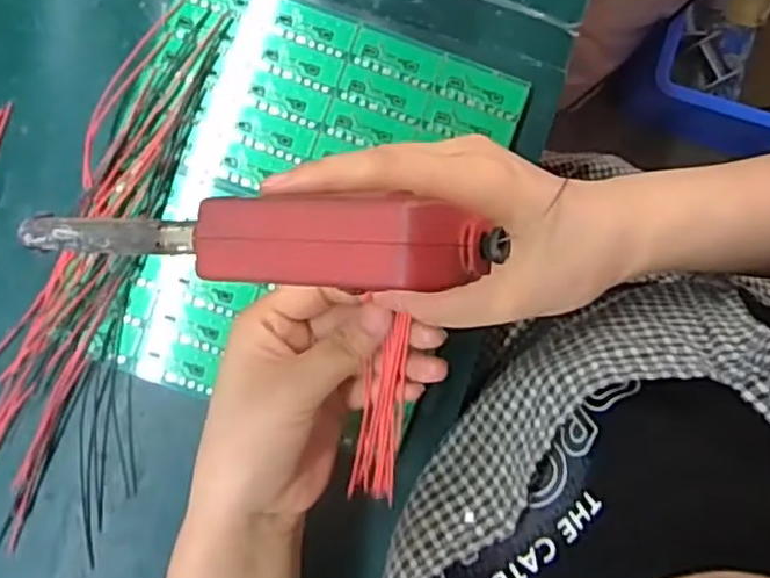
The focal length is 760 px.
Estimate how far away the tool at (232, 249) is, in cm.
25.6
